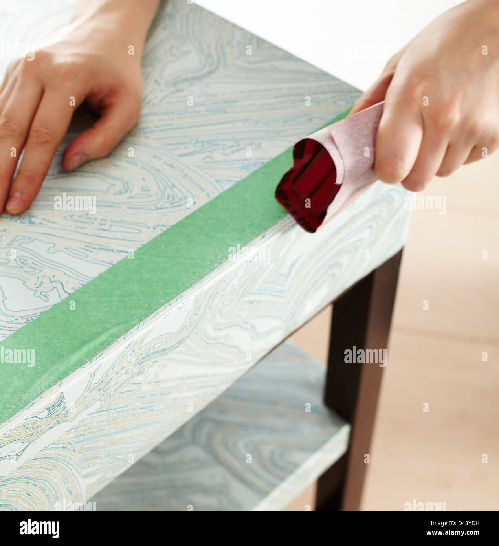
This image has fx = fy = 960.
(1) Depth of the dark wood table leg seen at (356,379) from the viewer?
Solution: 789 mm.
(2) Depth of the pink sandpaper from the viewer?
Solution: 552 mm.
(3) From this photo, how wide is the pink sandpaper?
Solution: 47 mm.
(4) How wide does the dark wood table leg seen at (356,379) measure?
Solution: 44 mm.
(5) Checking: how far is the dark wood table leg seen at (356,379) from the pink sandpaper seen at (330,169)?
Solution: 283 mm.
